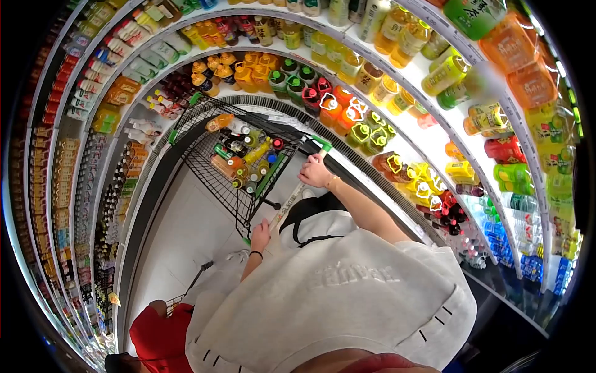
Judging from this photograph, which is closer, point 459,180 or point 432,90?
point 432,90

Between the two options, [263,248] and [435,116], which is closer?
[435,116]

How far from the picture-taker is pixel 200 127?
1.321m

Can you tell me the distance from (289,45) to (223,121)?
613 mm

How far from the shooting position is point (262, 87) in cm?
111.5

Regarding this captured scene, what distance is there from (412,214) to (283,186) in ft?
3.439

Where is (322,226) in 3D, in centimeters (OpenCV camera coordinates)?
(7.8, 12.5, 58.0)

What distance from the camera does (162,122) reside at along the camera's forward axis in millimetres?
1260

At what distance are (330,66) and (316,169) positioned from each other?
1.562 ft

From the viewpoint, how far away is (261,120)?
1007mm

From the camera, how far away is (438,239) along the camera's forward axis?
1.110 metres

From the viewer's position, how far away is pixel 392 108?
701mm

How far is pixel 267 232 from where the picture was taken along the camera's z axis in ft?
2.396

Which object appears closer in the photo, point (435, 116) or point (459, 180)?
point (435, 116)

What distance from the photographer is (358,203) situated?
1.600 feet

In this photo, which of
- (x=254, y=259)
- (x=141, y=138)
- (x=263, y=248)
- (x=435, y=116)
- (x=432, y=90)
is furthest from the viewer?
(x=141, y=138)

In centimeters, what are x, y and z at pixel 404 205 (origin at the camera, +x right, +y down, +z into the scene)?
(72.7, 13.4, 114.1)

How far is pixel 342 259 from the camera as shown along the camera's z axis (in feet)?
1.065

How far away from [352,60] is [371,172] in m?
0.741

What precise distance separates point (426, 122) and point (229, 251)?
74.33 inches

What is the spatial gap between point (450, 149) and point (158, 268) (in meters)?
3.047

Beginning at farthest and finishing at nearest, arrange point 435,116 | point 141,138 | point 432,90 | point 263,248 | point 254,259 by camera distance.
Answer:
point 141,138 → point 263,248 → point 254,259 → point 435,116 → point 432,90

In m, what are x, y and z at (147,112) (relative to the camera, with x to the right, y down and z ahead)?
(-1.345, -0.663, 1.233)
